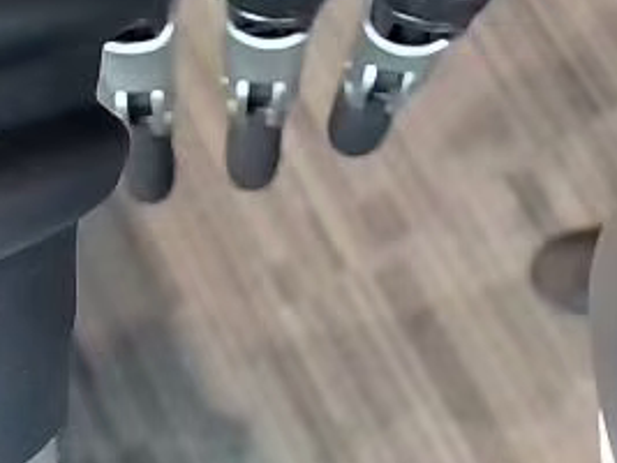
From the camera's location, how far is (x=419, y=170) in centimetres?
60.3

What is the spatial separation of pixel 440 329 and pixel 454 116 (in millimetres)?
171

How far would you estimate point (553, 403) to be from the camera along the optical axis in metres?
0.558

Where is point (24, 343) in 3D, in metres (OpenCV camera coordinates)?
(-0.024, 0.009, 0.056)

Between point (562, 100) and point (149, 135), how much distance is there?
0.495m

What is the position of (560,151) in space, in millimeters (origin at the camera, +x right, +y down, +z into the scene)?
(184, -58, 582)

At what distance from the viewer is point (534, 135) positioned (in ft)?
1.927

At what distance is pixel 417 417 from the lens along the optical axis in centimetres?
57.7

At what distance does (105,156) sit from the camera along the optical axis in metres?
0.061

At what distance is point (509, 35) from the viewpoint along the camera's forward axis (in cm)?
60.3

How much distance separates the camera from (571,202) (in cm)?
57.5

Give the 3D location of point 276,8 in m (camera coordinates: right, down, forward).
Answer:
(-0.007, -0.041, 0.135)

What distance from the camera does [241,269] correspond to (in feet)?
2.057

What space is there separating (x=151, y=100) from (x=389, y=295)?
0.470 m

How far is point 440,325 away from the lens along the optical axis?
0.584 m

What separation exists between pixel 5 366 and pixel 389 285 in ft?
1.806
